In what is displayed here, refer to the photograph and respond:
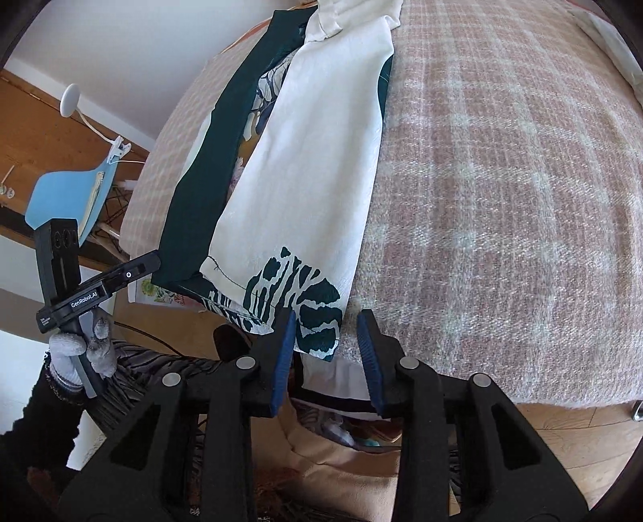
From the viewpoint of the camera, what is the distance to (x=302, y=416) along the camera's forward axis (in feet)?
1.089

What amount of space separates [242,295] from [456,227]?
138mm

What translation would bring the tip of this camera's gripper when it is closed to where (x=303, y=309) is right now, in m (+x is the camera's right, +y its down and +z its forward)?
(-0.012, -0.009, 0.001)

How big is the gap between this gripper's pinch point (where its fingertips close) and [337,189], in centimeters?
7.6

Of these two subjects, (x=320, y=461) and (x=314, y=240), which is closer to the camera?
(x=314, y=240)

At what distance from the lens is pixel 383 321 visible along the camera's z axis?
10.7 centimetres

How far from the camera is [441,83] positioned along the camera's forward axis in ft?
0.373

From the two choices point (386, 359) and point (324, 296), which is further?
point (324, 296)

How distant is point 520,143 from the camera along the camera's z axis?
8.6 cm

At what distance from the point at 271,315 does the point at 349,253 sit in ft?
0.204

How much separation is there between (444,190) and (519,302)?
0.205 ft

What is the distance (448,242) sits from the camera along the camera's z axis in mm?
99

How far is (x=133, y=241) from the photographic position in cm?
31.6

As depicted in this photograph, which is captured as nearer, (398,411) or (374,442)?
(398,411)

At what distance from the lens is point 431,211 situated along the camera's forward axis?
0.106 meters

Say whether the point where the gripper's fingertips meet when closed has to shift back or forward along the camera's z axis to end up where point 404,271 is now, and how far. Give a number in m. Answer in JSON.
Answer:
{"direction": "back", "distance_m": 0.023}

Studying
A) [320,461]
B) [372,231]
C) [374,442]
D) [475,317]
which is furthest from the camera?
[374,442]

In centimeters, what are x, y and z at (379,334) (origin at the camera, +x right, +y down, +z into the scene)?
(2.2, 3.0, 9.4)

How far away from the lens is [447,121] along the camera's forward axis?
108 millimetres

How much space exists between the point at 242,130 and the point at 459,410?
0.884 ft

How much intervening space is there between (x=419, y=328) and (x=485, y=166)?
0.084 meters

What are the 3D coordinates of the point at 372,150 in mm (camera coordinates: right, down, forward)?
(27, -60, 126)

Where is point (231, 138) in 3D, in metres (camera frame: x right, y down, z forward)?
(-0.094, -0.122, 0.217)

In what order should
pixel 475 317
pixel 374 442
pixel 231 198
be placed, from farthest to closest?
1. pixel 374 442
2. pixel 231 198
3. pixel 475 317

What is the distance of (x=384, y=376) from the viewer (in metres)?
0.074

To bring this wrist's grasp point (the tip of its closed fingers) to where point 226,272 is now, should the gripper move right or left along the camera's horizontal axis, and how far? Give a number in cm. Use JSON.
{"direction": "left", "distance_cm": 7.3}
